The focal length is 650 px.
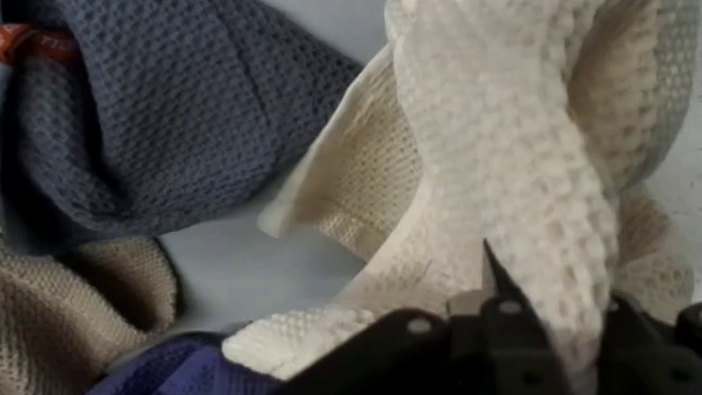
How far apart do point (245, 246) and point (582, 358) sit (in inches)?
9.35

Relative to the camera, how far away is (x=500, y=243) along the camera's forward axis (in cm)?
13.5

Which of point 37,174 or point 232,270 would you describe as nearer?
point 37,174

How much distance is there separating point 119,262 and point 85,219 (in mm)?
58

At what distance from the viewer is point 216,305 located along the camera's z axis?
1.169 feet

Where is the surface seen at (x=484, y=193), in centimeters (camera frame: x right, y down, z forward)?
(2.9, -0.1, 13.9)

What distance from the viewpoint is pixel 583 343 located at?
4.72 inches

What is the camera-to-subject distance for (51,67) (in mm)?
270

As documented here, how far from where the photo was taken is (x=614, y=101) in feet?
0.479

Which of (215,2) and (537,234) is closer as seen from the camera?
(537,234)

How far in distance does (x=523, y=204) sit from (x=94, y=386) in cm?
30.3

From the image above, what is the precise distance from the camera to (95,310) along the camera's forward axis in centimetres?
32.6

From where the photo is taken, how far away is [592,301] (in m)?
0.122

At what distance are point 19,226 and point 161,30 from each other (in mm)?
108

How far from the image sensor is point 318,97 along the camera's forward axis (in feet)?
0.908

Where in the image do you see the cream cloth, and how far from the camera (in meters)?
(504, 102), 0.137 meters

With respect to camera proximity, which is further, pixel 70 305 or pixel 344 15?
pixel 70 305

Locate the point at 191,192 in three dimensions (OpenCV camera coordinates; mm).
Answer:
(-70, -2, 294)
